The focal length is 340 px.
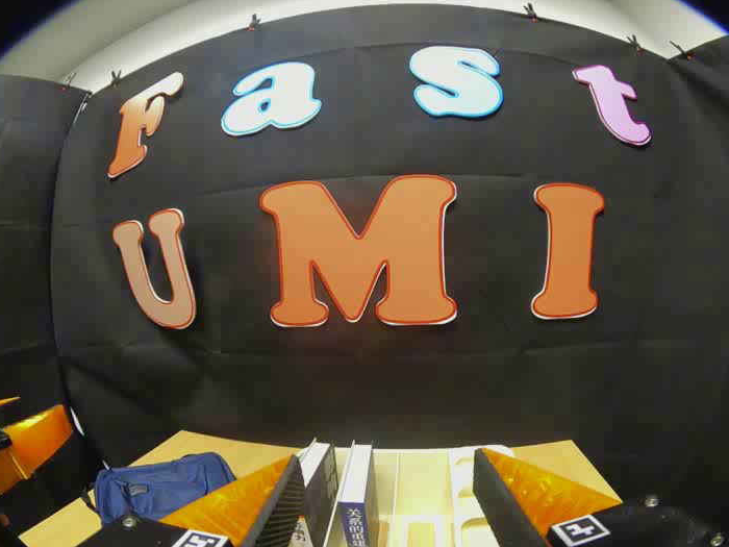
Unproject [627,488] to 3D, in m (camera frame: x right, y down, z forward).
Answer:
(0.841, 0.725, 0.579)

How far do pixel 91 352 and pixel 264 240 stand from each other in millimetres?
687

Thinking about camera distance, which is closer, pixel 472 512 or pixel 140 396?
pixel 472 512

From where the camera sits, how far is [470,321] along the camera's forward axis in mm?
638

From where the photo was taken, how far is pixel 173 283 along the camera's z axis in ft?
2.198

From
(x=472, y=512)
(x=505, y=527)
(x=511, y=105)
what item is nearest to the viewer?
(x=505, y=527)

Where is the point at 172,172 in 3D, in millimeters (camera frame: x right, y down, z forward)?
(-444, -282, 656)

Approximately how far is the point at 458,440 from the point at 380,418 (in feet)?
0.657

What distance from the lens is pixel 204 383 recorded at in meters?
0.708

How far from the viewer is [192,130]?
2.131 feet

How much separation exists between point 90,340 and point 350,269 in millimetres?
804

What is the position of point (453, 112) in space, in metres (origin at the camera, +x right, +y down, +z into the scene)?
(0.180, -0.389, 0.607)

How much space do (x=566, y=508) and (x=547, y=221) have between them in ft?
2.148

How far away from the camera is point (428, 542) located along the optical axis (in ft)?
1.286

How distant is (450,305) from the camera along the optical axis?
0.635m

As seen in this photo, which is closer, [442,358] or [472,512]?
[472,512]

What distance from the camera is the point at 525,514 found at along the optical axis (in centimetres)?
7.1

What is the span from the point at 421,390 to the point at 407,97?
2.320 ft

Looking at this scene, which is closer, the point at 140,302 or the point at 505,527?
the point at 505,527

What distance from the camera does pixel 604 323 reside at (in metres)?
0.610

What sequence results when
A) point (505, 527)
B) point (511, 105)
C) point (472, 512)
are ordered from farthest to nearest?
point (511, 105) > point (472, 512) > point (505, 527)

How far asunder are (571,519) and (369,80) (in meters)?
0.790

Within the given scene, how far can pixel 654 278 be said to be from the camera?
584 millimetres
